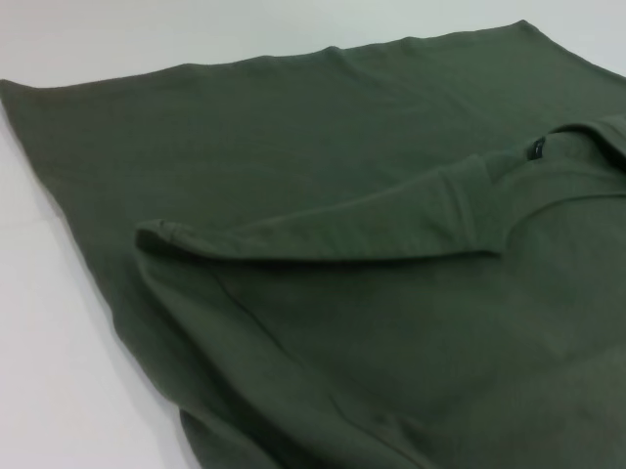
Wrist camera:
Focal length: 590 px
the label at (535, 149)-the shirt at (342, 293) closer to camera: shirt
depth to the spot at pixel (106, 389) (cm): 24.3
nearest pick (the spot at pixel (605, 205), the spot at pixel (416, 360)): spot at pixel (416, 360)
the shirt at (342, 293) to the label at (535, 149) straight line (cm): 20.7
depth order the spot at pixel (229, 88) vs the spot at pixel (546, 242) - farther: spot at pixel (229, 88)
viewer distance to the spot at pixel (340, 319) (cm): 28.7
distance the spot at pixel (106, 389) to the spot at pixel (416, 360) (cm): 13.4
